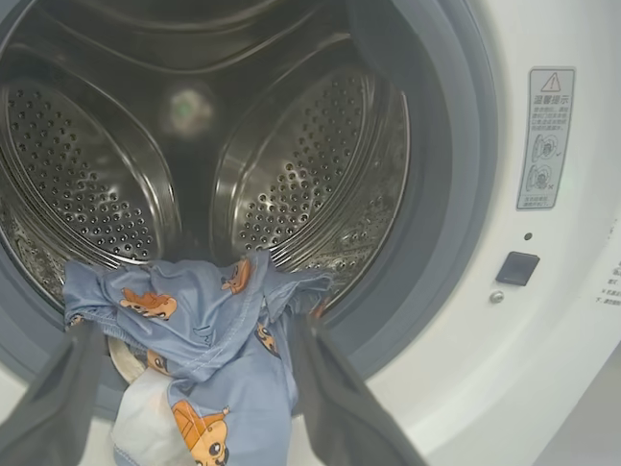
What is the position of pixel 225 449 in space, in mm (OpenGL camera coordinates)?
(-53, -137, -286)

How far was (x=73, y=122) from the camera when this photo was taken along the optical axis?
46.9cm

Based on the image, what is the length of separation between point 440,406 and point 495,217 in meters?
0.148

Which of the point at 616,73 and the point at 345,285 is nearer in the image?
the point at 616,73

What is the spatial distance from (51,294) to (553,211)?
0.340 meters

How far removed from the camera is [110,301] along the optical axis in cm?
33.2

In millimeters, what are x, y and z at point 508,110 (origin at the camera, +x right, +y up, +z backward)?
(101, 64, -271)

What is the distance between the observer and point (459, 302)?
1.071ft

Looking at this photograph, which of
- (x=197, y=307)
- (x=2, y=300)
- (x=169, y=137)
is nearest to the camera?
(x=2, y=300)

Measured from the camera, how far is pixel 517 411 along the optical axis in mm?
361

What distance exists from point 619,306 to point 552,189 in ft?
0.320

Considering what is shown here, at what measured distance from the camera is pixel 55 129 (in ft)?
1.511

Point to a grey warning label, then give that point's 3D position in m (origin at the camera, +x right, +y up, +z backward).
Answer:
[544,137], at (0.125, 0.051, -0.284)

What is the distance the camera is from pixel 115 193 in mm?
512

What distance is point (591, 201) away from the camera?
0.996ft

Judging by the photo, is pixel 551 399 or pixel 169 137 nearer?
pixel 551 399

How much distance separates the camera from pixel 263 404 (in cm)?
30.4

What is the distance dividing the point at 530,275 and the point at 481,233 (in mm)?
50
